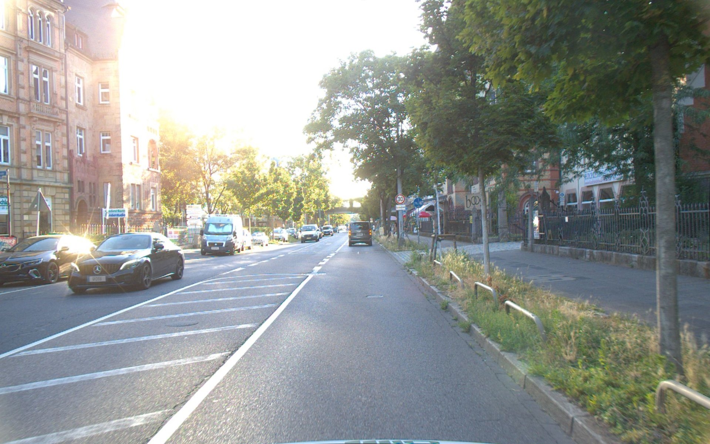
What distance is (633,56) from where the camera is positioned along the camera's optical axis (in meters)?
4.96

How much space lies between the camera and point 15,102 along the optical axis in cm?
3577

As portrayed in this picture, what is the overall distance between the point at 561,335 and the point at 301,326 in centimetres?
403

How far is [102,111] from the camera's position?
145 ft

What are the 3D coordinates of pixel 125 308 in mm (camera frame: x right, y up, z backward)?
(-4564, -1667, -11598)

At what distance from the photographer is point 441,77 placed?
1168 centimetres

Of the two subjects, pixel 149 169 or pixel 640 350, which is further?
pixel 149 169

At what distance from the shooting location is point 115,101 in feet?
145

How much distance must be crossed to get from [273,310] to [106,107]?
3880 centimetres

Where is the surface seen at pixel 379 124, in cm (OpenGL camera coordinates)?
(124, 579, -3843)

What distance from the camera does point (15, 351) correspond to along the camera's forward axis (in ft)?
25.5

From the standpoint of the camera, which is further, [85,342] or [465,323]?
[465,323]

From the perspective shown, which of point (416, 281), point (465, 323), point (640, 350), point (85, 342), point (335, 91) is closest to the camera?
point (640, 350)

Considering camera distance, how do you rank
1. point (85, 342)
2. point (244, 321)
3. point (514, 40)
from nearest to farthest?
point (514, 40)
point (85, 342)
point (244, 321)

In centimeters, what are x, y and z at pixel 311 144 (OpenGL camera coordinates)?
(-308, 442, -3733)

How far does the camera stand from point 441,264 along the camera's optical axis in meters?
15.2

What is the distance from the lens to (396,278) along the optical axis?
17026 millimetres

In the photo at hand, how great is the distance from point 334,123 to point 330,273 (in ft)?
63.7

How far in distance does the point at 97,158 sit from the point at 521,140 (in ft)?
133

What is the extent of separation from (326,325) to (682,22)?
6315mm

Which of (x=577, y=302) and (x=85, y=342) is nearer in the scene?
(x=85, y=342)

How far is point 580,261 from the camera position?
58.2 feet

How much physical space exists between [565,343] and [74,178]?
4052 cm
